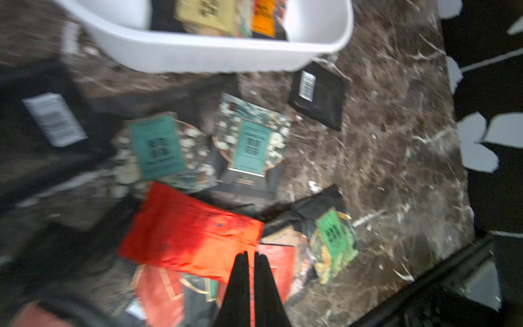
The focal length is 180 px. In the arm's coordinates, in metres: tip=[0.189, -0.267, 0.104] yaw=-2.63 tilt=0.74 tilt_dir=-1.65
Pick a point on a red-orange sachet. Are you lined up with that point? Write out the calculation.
Red-orange sachet: pixel (192, 229)
Where the gripper would land if it went straight down: (220, 232)
Error right in the picture: about -0.023 m
Error up in the picture: about 0.005 m
Picture right, in the arm's axes = (cos(yaw), sin(yaw)) = (cos(-2.63), sin(-2.63)) = (-0.872, -0.490)
Picture up, in the arm's axes = (-sin(yaw), cos(yaw)) = (0.490, -0.872)
Move = error right * picture right + error up * picture up = -0.023 * (-0.872, -0.490) + 0.005 * (0.490, -0.872) = (0.023, 0.007) m
Goal = tip + move = (0.189, -0.267) + (0.023, 0.007) = (0.212, -0.260) m
Distance to move = sqrt(0.023^2 + 0.007^2) = 0.024 m
Lined up (within 0.02 m)? 0.024 >= 0.02, so no
